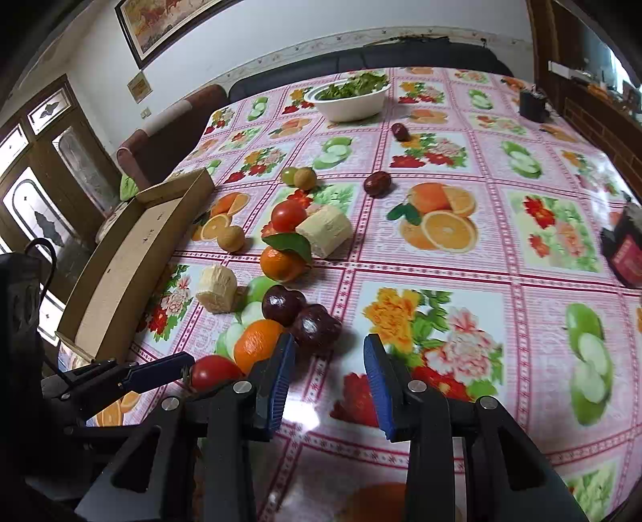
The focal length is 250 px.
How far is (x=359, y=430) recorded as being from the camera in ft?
0.369

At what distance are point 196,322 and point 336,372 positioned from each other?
0.421 ft

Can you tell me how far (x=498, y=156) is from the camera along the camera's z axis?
219 mm

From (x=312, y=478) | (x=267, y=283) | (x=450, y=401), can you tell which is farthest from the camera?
(x=267, y=283)

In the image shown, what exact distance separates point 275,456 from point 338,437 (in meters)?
0.038

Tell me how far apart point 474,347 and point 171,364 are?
19.8 cm

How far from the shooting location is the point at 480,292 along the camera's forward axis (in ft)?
0.463

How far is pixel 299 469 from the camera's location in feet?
0.343

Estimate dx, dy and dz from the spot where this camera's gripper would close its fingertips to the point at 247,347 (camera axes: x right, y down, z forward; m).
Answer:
(-0.046, 0.003, 0.000)

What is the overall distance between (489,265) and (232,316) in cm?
19.7

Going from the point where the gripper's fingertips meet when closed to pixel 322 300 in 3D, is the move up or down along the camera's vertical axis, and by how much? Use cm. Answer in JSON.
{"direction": "up", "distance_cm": 2.0}

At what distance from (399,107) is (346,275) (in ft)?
1.209

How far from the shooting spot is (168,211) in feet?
1.077

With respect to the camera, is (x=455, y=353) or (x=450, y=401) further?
(x=455, y=353)

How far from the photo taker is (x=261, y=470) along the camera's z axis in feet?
0.350

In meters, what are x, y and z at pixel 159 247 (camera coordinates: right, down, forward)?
(-0.190, -0.032, 0.232)

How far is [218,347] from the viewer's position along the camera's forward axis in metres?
0.168

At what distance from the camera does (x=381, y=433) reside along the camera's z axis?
0.356ft

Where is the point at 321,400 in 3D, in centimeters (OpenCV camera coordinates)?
(-0.4, 7.0, 12.8)

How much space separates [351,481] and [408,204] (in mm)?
211

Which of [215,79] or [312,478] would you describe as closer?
[312,478]

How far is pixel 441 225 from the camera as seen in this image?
0.597 feet

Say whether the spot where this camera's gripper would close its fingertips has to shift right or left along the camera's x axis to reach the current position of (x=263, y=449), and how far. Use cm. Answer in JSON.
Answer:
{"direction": "left", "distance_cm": 3.9}

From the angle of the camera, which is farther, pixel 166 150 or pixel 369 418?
pixel 166 150

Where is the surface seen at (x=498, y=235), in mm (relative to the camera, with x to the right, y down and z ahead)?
(137, -33, 161)

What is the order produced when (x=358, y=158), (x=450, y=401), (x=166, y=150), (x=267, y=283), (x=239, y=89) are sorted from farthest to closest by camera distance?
(x=239, y=89), (x=166, y=150), (x=358, y=158), (x=267, y=283), (x=450, y=401)

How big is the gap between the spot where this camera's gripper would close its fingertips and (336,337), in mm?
9
